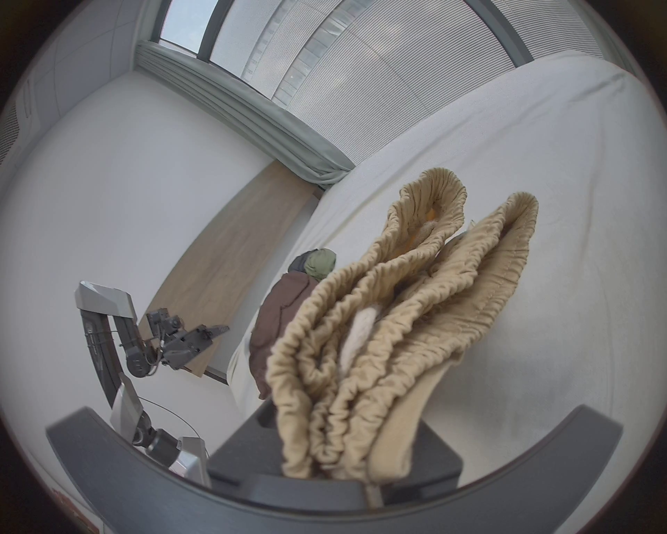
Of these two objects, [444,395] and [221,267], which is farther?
[221,267]

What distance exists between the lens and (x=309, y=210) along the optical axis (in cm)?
128.9

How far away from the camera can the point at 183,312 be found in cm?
70.0

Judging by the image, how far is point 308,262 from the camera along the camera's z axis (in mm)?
566

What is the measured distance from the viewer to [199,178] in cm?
90.6

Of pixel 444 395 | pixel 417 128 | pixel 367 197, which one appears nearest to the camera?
pixel 444 395

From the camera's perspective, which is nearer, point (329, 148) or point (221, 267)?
point (221, 267)

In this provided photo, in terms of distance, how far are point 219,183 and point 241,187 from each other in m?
0.15

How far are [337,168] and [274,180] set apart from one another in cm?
46.3

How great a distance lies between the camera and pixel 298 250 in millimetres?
920

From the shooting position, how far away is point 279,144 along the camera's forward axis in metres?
1.08

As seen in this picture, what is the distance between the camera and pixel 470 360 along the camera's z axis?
0.473 feet

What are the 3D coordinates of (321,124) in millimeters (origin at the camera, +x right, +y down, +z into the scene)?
(-79, -1001, 1058)

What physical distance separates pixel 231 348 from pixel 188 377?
0.855ft

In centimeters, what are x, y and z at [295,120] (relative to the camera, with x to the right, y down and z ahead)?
(-25.3, -98.7, 98.6)

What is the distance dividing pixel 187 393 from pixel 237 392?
33.8cm

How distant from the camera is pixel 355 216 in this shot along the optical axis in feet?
1.99

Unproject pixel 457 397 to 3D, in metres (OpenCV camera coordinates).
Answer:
(0.124, 0.129, 0.131)

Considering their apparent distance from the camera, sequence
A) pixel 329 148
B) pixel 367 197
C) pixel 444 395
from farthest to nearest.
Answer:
pixel 329 148, pixel 367 197, pixel 444 395

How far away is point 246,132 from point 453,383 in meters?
1.61

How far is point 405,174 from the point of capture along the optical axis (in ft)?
1.62

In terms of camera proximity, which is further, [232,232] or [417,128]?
[232,232]

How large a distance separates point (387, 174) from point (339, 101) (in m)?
0.78
